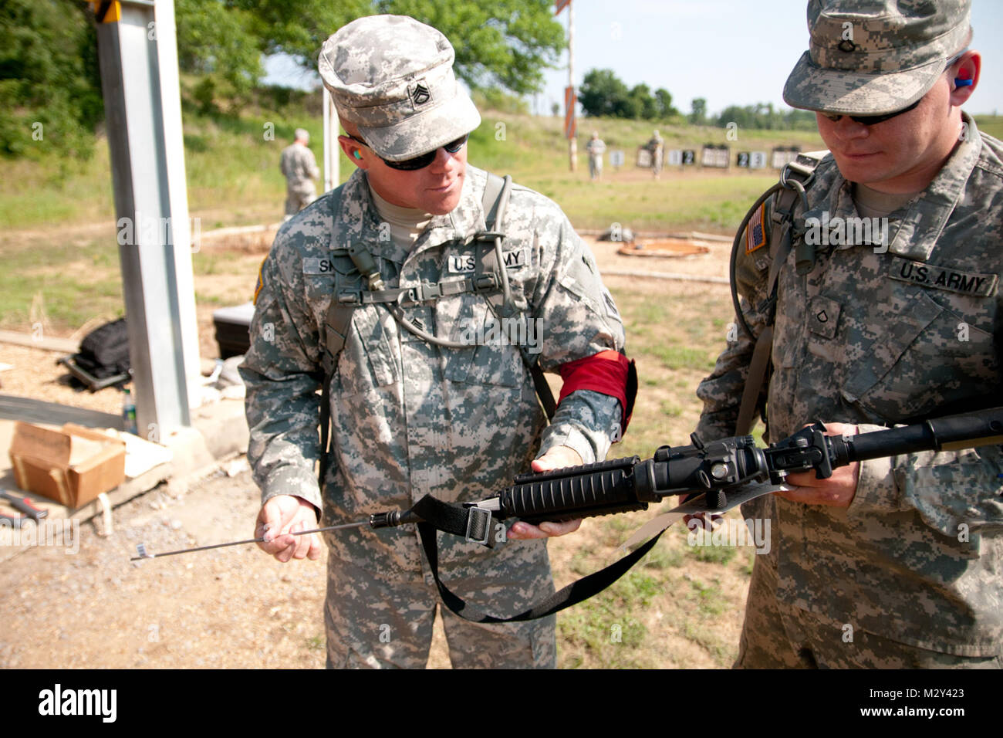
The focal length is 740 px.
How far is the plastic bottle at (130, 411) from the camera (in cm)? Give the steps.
Endpoints: (126, 388), (131, 433)
True span ~ 31.3 cm
Span in pixels = sqrt((131 - 126)**2 + (433 - 388)**2) = 45 px
Depth = focal length * true span / span in pixels = 740 * 31.3 / 45 = 514.7 cm
